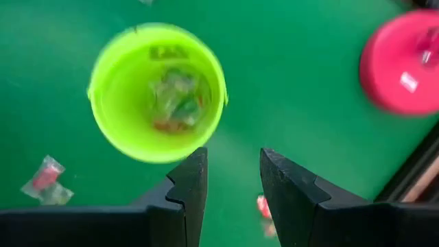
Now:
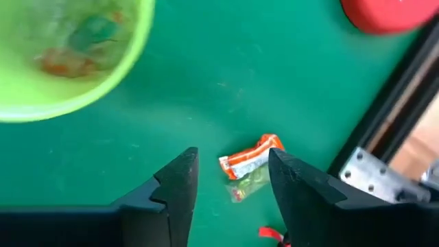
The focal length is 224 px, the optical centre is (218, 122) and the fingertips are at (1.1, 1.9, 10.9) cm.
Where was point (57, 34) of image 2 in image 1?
[167, 110]
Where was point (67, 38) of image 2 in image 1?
[172, 112]
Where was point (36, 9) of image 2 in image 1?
[159, 97]
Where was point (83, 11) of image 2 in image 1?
[183, 96]
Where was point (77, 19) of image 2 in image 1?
[178, 103]
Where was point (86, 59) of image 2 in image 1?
[179, 123]
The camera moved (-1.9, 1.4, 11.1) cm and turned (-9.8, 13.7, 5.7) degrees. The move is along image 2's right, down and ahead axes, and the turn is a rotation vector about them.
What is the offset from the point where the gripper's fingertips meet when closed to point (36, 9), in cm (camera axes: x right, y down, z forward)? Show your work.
Same point in image 1: (159, 97)
Lens distortion: small
With the camera's turn undone = (159, 97) rotated by (9.8, -13.7, -5.7) degrees = (89, 62)
Shift in x = 89 - 36 = 53 px
Pixels from centre = 89 - 218 = -129 px
Depth = (focal length × move right - pixels from centre × move ahead) / shift = (224 × (-1.9) - (-129) × 11.1) / 53 = (-425.6 - (-1431.9)) / 53 = 1006.3 / 53 = 19.0 cm
Right of the camera ≈ -15.6 cm
Down from the camera ≈ -9.7 cm
From the fingertips = (right, down, depth) - fingertips = (-15.6, -9.7, 19.0) - (1.1, 1.9, 10.9) = (-16.7, -11.6, 8.1) cm
Would the fingertips close on that exact spot? no
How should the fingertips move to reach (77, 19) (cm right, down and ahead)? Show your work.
Same point in image 1: (178, 103)
Lens distortion: small
With the camera's turn undone = (178, 103) rotated by (9.8, -13.7, -5.7) degrees = (113, 68)
Shift in y = 68 - 19 = 49 px
Pixels from centre = 68 - 122 = -54 px
Depth = (focal length × move down - pixels from centre × move ahead) / shift = (224 × 1.4 - (-54) × 11.1) / 49 = (313.6 - (-599.4)) / 49 = 913 / 49 = 18.6 cm
Right of the camera = (x - centre x) × depth / focal length = (77 - 218) × 18.6 / 224 = -11.7 cm
Down from the camera = (y - centre y) × depth / focal length = (19 - 122) × 18.6 / 224 = -8.6 cm
From the fingertips = (right, down, depth) - fingertips = (-11.7, -8.6, 18.6) - (1.1, 1.9, 10.9) = (-12.8, -10.5, 7.7) cm
Would the fingertips close on that exact spot? no
